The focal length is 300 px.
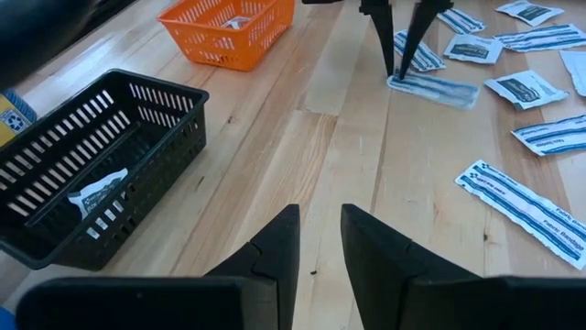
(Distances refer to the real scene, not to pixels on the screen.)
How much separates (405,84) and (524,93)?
11.1 cm

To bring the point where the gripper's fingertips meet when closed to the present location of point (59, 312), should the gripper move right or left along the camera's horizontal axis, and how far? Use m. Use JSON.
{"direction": "left", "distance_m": 0.039}

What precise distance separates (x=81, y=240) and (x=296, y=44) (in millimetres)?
318

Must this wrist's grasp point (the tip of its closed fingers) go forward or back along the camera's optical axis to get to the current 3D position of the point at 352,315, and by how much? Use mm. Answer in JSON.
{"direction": "forward", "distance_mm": 67}

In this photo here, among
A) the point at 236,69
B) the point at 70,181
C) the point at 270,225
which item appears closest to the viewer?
the point at 270,225

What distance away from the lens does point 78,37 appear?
1.459ft

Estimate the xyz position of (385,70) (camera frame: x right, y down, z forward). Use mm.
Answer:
(102, -109, 331)

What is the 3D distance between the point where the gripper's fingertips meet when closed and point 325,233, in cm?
10.6

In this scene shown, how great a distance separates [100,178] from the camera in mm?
259

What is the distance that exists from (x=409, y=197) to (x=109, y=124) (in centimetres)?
27.4

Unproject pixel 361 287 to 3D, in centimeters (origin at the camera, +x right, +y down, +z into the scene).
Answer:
(1.9, 3.4, 8.4)

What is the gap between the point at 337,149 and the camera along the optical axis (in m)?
0.261

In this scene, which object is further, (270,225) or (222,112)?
(222,112)

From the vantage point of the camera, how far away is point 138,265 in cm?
20.6

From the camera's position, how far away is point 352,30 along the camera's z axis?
395 mm

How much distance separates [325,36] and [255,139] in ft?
0.656

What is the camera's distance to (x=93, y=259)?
0.638ft

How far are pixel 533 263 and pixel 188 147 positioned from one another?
0.257 m

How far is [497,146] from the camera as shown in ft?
0.820

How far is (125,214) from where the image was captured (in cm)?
20.3

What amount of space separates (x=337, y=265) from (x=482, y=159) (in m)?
0.152

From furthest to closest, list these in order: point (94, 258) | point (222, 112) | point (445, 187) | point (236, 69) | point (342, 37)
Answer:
1. point (342, 37)
2. point (236, 69)
3. point (222, 112)
4. point (445, 187)
5. point (94, 258)

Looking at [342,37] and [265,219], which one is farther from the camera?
[342,37]

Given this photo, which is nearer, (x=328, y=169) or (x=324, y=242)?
(x=324, y=242)

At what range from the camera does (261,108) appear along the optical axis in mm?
306

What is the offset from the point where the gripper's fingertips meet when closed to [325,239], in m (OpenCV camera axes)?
(0.011, 0.031, 0.099)

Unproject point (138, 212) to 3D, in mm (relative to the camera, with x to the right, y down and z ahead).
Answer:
(-114, 32, 215)
